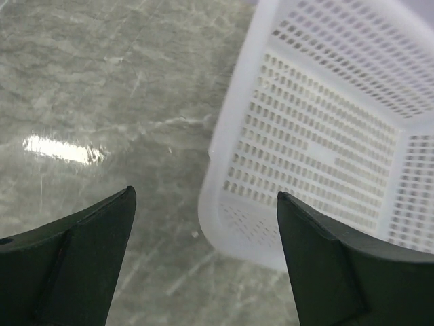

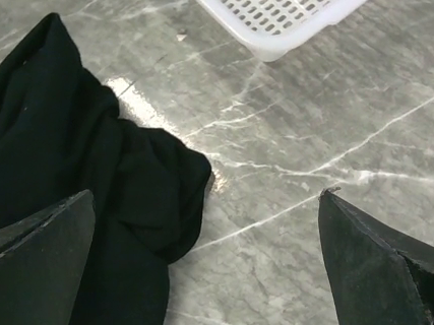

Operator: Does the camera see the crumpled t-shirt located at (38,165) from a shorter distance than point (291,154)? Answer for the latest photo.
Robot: Yes
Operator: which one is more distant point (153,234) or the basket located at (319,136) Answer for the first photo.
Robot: The basket located at (319,136)
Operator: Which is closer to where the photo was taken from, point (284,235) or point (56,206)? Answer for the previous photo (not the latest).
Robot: Point (284,235)
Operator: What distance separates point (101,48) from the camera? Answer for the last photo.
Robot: 427 mm
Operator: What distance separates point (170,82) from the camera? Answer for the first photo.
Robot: 276 mm
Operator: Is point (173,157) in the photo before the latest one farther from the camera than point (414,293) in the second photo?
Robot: Yes
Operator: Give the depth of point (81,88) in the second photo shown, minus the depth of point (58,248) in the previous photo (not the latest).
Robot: 257 mm
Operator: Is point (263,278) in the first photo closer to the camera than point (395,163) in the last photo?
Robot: Yes
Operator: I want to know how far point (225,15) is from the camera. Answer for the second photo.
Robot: 307 mm
